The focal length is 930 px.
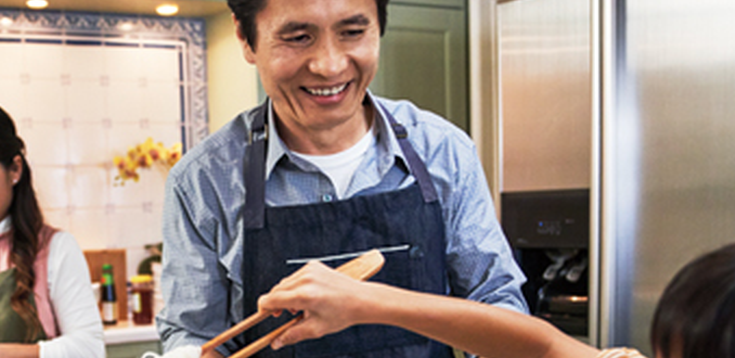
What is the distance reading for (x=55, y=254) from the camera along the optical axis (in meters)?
2.06

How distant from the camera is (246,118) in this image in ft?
5.04

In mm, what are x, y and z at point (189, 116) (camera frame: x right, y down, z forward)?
(-663, -236, 3440)

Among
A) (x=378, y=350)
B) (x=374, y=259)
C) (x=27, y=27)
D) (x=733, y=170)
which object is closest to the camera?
(x=374, y=259)

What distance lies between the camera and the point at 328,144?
151cm

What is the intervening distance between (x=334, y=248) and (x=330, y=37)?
33 cm

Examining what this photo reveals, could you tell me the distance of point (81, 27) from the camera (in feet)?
10.5

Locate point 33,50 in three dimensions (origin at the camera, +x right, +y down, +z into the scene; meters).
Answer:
(-1.15, -0.45, 3.12)

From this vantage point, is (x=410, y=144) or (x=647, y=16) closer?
(x=410, y=144)

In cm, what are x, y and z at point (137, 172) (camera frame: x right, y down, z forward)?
(-83, -2, 329)

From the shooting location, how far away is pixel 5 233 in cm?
208

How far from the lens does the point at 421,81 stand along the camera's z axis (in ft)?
11.3

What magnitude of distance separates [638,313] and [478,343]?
5.54ft

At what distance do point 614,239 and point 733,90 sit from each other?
0.48m

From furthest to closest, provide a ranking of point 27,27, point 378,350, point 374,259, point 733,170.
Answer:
1. point 27,27
2. point 733,170
3. point 378,350
4. point 374,259

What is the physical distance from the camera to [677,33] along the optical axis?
245cm

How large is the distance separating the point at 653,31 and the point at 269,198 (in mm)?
1402

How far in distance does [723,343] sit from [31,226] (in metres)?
1.73

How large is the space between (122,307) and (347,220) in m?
1.93

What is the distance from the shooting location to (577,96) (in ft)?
8.80

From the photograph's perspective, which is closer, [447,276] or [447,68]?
[447,276]

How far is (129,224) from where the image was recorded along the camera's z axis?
328cm

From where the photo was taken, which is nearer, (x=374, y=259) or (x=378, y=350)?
(x=374, y=259)
